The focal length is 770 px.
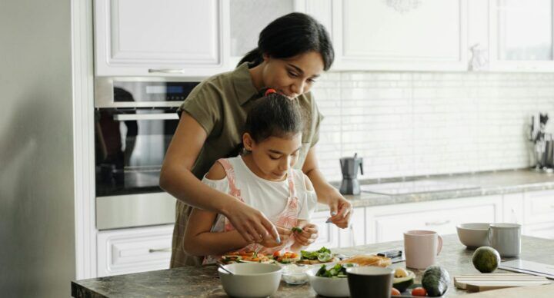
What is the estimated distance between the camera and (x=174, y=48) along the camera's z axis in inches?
138

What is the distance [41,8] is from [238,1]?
1.01 metres

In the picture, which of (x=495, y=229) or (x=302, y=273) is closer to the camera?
(x=302, y=273)

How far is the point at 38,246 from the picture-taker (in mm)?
3227

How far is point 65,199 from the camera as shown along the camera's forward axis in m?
3.26

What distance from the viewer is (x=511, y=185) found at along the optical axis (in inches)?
173

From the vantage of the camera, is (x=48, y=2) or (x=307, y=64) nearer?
(x=307, y=64)

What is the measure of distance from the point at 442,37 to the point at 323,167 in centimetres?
100

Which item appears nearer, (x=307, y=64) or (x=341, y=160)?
(x=307, y=64)

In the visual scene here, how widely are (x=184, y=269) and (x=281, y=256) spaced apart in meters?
0.27

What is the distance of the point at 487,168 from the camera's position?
5.20 m

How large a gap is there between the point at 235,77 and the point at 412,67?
215 centimetres

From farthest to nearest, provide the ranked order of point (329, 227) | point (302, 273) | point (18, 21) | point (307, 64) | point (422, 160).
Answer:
point (422, 160) > point (329, 227) > point (18, 21) > point (307, 64) > point (302, 273)

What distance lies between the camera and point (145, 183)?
3566mm

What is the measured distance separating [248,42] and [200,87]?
5.27ft

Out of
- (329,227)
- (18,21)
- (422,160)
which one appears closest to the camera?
(18,21)

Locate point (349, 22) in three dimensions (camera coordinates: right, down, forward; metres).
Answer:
(0.38, -0.66, 4.02)

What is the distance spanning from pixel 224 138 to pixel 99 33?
130cm

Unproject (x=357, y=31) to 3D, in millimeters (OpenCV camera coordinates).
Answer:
(421, -615, 4055)

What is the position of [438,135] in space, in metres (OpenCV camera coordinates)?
(1.03, -0.09, 4.94)

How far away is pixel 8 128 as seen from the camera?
10.3 ft

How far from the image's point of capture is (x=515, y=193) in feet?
14.4

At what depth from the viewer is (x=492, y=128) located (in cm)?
519
